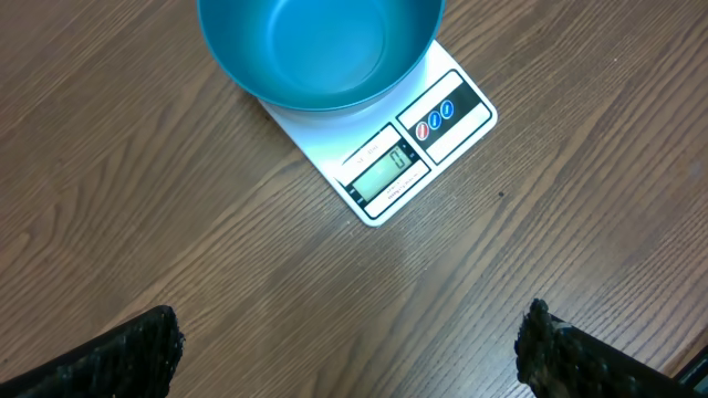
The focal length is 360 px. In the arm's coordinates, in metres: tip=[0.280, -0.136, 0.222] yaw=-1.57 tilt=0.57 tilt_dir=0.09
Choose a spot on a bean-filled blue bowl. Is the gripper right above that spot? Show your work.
Bean-filled blue bowl: at (315, 54)
Going straight down, the gripper lands at: (367, 265)
Error right in the picture ≈ -0.045 m
Error up in the picture ≈ 0.179 m
Picture right, in the arm's axes = (cos(yaw), sin(yaw)) = (cos(-1.57), sin(-1.57)) = (0.001, -1.000)
Picture up, in the arm's axes = (-sin(yaw), cos(yaw)) = (1.000, 0.001)
Move = error right × picture right + error up × picture up = -0.045 × (0.001, -1.000) + 0.179 × (1.000, 0.001) = (0.179, 0.045) m
New position = tip + move = (0.280, -0.136) + (0.179, 0.045) = (0.459, -0.091) m
Distance to move = √(0.179² + 0.045²) = 0.185 m
Lined up (within 0.02 m)? 0.185 ≥ 0.02, so no
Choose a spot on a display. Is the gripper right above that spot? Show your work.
Display: at (392, 165)
Going straight down, the gripper lands at: (367, 265)
Error right in the picture ≈ 0.021 m
Error up in the picture ≈ 0.087 m
Picture right, in the arm's axes = (cos(yaw), sin(yaw)) = (cos(-1.57), sin(-1.57)) = (0.001, -1.000)
Picture up, in the arm's axes = (-sin(yaw), cos(yaw)) = (1.000, 0.001)
Move = error right × picture right + error up × picture up = 0.021 × (0.001, -1.000) + 0.087 × (1.000, 0.001) = (0.087, -0.021) m
New position = tip + move = (0.280, -0.136) + (0.087, -0.021) = (0.367, -0.157) m
Distance to move = √(0.087² + (-0.021)²) = 0.089 m
Lined up (within 0.02 m)? 0.089 ≥ 0.02, so no
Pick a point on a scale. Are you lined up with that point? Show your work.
Scale: at (379, 145)
Going straight down, the gripper lands at: (367, 265)
Error right in the picture ≈ 0.010 m
Error up in the picture ≈ 0.104 m
Picture right, in the arm's axes = (cos(yaw), sin(yaw)) = (cos(-1.57), sin(-1.57)) = (0.001, -1.000)
Picture up, in the arm's axes = (-sin(yaw), cos(yaw)) = (1.000, 0.001)
Move = error right × picture right + error up × picture up = 0.010 × (0.001, -1.000) + 0.104 × (1.000, 0.001) = (0.104, -0.010) m
New position = tip + move = (0.280, -0.136) + (0.104, -0.010) = (0.384, -0.146) m
Distance to move = √(0.104² + (-0.010)²) = 0.104 m
Lined up (within 0.02 m)? 0.104 ≥ 0.02, so no
